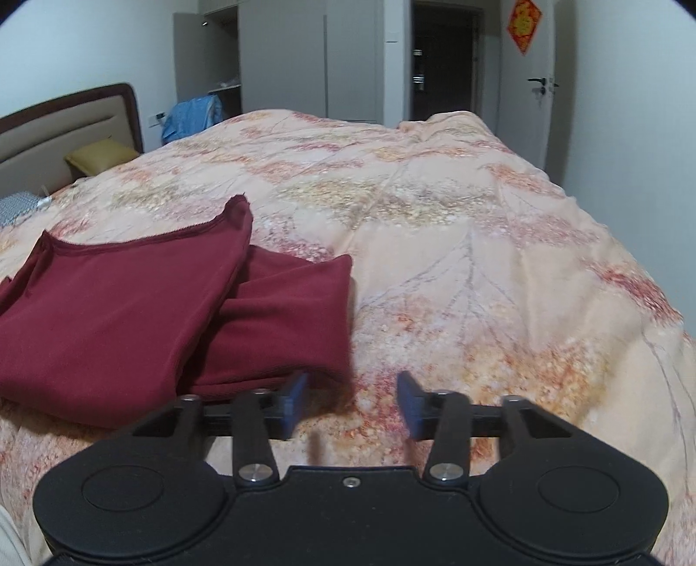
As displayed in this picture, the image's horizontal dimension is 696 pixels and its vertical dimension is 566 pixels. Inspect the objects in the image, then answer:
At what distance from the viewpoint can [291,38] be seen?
2086mm

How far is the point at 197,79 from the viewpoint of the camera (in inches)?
91.92

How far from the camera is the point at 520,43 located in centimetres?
155.4

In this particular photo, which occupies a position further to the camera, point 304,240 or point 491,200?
point 491,200

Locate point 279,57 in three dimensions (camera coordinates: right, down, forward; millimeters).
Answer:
(-634, -2109, 2207)

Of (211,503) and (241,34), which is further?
(241,34)

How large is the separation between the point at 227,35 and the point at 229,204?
370.7 cm

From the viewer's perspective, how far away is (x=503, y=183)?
0.511 metres

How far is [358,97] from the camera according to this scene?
2.373 metres

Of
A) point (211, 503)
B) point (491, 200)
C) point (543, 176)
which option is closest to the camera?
point (211, 503)

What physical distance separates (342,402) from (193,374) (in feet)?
0.325

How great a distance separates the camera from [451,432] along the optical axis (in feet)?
0.235

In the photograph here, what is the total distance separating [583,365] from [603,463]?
17.1 cm

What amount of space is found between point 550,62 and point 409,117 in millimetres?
1386

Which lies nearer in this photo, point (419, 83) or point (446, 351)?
point (446, 351)

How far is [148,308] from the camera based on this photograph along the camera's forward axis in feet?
0.765

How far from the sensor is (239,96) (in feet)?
8.416

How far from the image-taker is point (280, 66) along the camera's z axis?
2.264 meters

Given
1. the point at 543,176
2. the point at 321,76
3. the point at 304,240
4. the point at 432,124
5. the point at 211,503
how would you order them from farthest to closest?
1. the point at 321,76
2. the point at 432,124
3. the point at 543,176
4. the point at 304,240
5. the point at 211,503

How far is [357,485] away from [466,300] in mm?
234

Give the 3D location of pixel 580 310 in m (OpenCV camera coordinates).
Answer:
(0.204, 0.010, 0.239)

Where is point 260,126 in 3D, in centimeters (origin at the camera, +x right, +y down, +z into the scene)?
(-43.1, -81.1, 132.7)

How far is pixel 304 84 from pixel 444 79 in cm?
202.5
